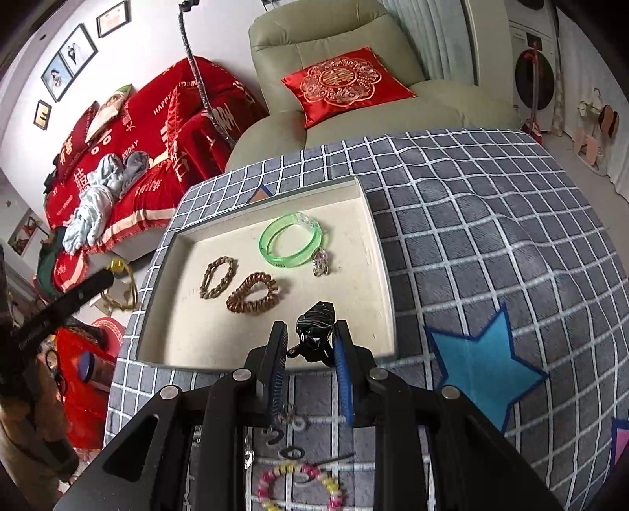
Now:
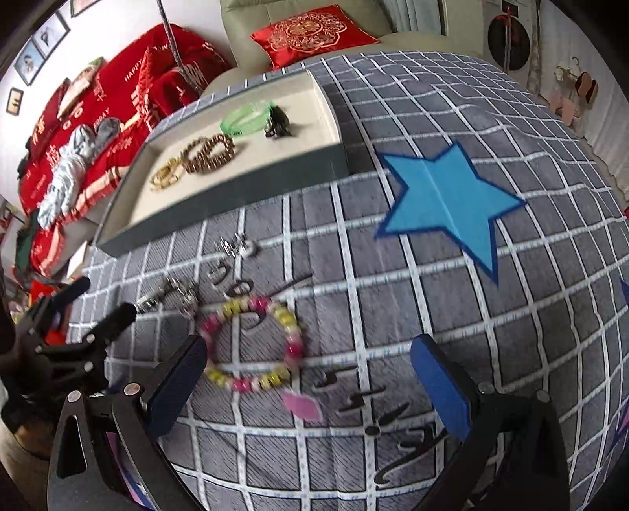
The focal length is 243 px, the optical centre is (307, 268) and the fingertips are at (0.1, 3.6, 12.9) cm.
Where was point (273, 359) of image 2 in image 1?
[319, 504]
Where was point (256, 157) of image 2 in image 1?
[300, 305]
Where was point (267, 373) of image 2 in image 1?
out of view
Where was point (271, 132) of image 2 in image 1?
[315, 270]
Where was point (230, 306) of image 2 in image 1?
[285, 467]
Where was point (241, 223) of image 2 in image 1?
[291, 391]
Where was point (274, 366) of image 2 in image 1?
[319, 509]
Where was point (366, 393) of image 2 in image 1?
out of view
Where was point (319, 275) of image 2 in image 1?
[359, 456]
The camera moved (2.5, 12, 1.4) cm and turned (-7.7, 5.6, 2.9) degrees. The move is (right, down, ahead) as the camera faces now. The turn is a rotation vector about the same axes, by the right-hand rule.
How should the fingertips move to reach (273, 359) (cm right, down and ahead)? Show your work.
In image 1: (319, 504)
Lens distortion: too large to triangulate
Depth ~ 13.7 cm
Right of the camera ~ -2.0 cm
Down from the camera ~ 5.4 cm
Offset = (right, down, depth) - fingertips = (-2.0, 5.4, 13.7) - (0.1, 3.6, 12.9) = (-2.1, 1.8, 0.8) cm
Between the fingers? no
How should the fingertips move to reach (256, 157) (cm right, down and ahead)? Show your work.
In image 1: (300, 305)
Lens distortion: too large to triangulate
Depth ~ 22.0 cm
Right of the camera ~ -5.2 cm
Down from the camera ~ -11.1 cm
Offset = (right, down, depth) - fingertips = (-5.2, -11.1, 22.0) - (0.1, 3.6, 12.9) = (-5.3, -14.7, 9.1) cm
Between the fingers? no
